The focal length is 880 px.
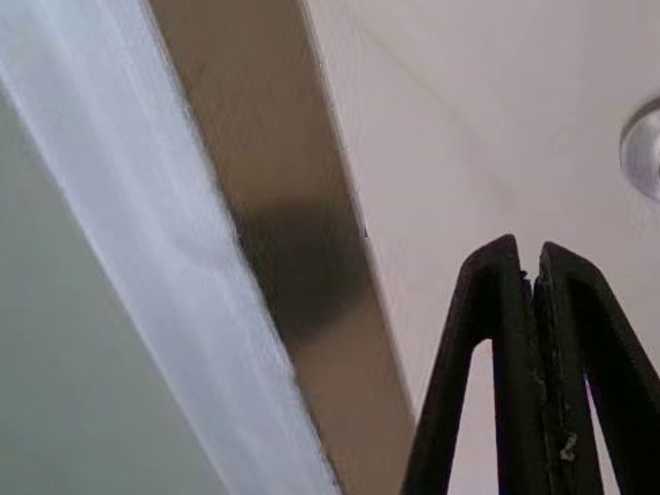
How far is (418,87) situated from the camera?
33.5 cm

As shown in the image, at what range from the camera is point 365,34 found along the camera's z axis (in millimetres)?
330

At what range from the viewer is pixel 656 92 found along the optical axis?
11.66 inches

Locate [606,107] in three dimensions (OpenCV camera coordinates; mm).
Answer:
(98, -50, 307)

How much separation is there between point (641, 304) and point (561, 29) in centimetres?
12.7

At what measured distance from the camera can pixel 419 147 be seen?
13.91 inches

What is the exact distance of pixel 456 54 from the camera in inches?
12.58

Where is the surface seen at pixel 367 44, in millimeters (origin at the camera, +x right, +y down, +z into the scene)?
(15, -75, 332)

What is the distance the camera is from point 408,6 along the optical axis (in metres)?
0.314

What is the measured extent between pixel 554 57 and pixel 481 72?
2.8cm

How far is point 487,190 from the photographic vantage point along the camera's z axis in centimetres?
35.3

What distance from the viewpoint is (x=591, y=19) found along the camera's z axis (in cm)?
28.9

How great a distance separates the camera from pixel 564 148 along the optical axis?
1.067ft

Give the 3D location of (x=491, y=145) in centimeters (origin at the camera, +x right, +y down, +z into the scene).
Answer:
(6.3, -3.9, 33.8)
